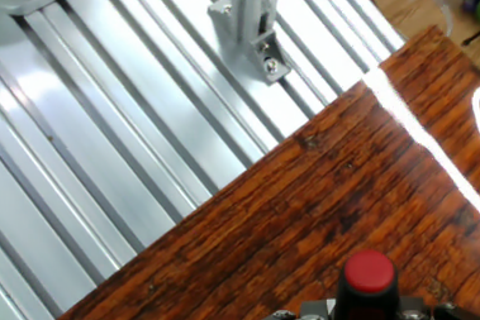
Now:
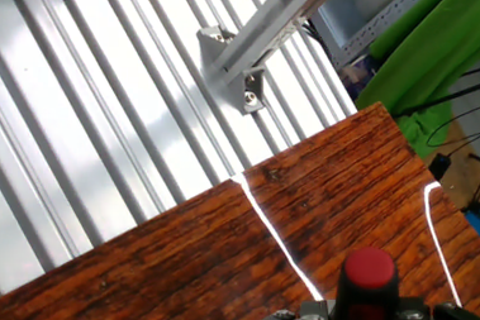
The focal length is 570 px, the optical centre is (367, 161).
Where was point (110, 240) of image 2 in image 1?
[152, 245]
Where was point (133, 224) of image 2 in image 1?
[172, 224]
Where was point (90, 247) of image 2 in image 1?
[134, 254]
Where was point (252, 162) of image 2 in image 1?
[285, 134]
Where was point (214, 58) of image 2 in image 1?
[229, 33]
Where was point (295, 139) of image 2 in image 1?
[332, 96]
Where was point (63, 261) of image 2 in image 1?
[111, 272]
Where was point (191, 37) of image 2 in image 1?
[203, 17]
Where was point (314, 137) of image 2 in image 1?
[353, 88]
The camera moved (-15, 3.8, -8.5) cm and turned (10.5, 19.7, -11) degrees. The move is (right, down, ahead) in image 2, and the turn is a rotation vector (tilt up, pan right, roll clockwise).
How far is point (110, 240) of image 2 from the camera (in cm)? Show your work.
In image 1: (152, 245)
Lens distortion: small
Corrected for the turn = (152, 245) rotated by (-10.5, -19.7, 11) degrees = (-164, 312)
Shift in x = -164 - 110 = -274 px
Pixels from centre = -164 - 367 = -531 px
Depth = (focal length * move right - pixels from centre * move ahead) / shift = (570 * (-15) - (-531) * (-8.5)) / (-274) = (-8550 - 4513.5) / (-274) = -13063.5 / (-274) = 47.7 cm
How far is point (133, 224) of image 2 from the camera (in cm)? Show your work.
In image 1: (172, 224)
Lens distortion: small
Corrected for the turn = (172, 224) rotated by (-10.5, -19.7, 11) degrees = (-124, 288)
Shift in x = -124 - 133 = -257 px
Pixels from centre = -124 - 367 = -491 px
Depth = (focal length * move right - pixels from centre * move ahead) / shift = (570 * (-15) - (-491) * (-8.5)) / (-257) = (-8550 - 4173.5) / (-257) = -12723.5 / (-257) = 49.5 cm
